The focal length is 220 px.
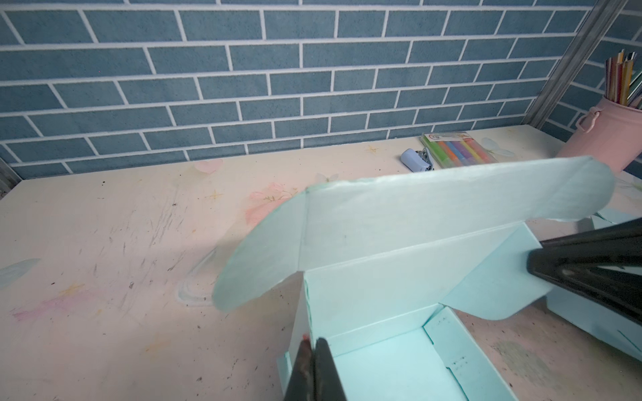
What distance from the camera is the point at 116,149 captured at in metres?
0.445

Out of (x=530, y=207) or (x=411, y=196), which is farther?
(x=530, y=207)

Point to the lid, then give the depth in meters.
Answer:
[434, 208], 0.095 meters

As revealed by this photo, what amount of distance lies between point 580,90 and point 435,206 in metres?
0.801

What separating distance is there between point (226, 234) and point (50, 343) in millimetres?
194

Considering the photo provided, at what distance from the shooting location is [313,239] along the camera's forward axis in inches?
3.35

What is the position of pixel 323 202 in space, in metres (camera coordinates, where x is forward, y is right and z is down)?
(0.073, 0.004, -0.005)

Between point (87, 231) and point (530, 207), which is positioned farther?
point (87, 231)

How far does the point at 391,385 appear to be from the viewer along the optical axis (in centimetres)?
19.5

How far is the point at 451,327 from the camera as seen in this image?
202mm

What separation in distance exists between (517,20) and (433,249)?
63.2 cm

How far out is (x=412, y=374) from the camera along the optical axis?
0.657 ft

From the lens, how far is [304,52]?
411 mm

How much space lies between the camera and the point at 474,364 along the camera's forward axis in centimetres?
18.6

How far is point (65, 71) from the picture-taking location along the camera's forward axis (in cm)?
35.4

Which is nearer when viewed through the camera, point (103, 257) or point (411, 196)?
point (411, 196)

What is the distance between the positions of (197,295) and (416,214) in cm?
25.4

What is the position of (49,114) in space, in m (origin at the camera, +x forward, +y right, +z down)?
(0.384, -0.447, -0.169)
